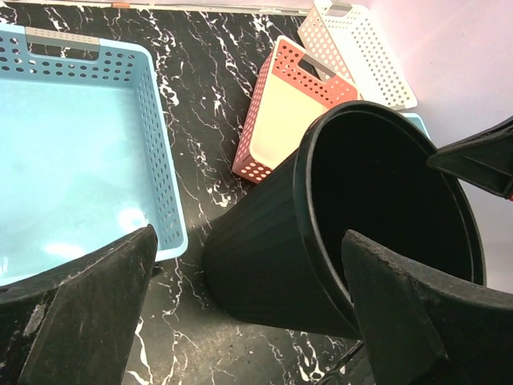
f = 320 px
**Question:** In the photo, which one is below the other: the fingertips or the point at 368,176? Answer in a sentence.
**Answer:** The fingertips appear below the point at 368,176 in the photo.

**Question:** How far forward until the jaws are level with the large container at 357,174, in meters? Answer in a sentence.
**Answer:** The large container at 357,174 is 0.200 m ahead.

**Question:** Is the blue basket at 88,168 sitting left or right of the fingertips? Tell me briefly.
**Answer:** Left, judging by the image.

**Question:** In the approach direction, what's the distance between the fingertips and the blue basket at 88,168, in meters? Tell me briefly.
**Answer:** Close to 0.215 m.

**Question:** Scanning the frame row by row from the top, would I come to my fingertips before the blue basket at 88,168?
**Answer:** No.

